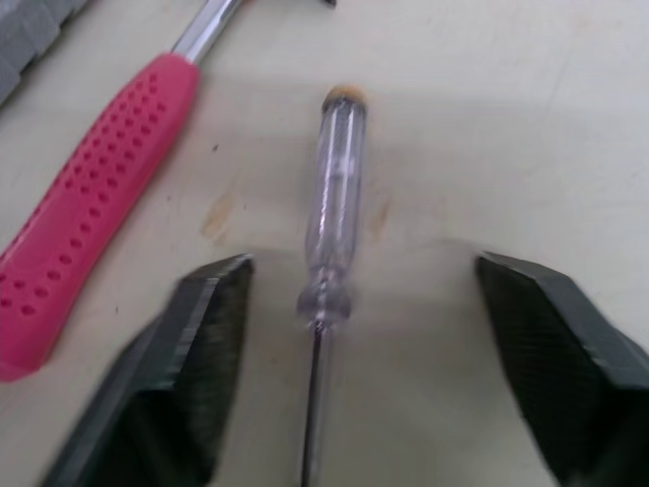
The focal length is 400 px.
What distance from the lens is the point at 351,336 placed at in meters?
0.09

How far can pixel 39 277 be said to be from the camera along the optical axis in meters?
0.10

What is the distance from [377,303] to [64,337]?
79mm

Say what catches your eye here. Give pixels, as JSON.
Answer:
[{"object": "clear handle", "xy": [330, 203]}]

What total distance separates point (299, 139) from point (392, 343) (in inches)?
2.63

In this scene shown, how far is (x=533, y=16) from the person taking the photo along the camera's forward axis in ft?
0.47

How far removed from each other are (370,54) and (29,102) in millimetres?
118

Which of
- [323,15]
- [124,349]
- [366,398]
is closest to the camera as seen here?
[124,349]

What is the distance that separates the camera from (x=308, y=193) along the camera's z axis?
0.11 m

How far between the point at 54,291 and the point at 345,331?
72 millimetres

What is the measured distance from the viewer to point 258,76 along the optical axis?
0.439ft

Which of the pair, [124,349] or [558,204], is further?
[558,204]

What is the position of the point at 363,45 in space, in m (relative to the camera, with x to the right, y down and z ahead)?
(0.014, -0.070, 0.139)

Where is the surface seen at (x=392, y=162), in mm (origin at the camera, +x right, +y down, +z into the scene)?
(20, -24, 116)

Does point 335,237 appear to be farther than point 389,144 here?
No

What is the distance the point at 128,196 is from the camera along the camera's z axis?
111mm

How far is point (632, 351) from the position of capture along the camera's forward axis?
58 millimetres

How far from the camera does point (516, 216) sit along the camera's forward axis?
0.11m
